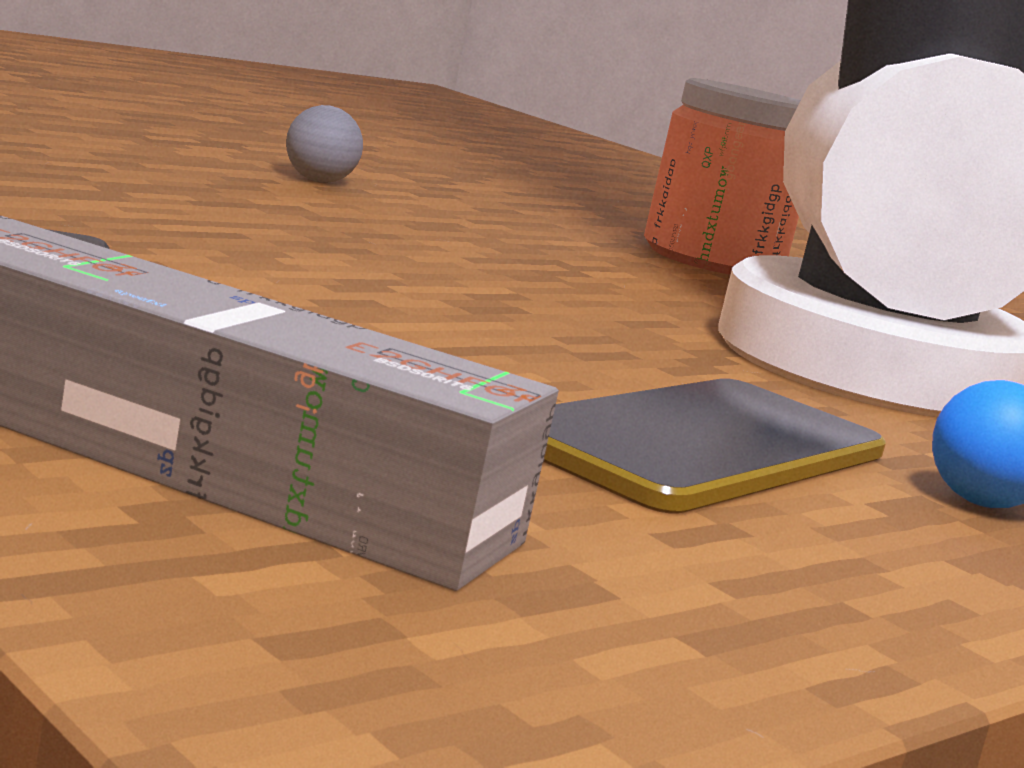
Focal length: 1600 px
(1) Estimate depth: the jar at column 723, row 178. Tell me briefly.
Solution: Depth: 86.4cm.
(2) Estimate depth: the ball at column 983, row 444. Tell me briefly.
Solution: It's roughly 52.3cm from the lens.
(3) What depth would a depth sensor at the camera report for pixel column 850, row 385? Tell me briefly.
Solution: Maybe 65.1cm.
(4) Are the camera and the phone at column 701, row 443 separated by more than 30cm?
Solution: yes
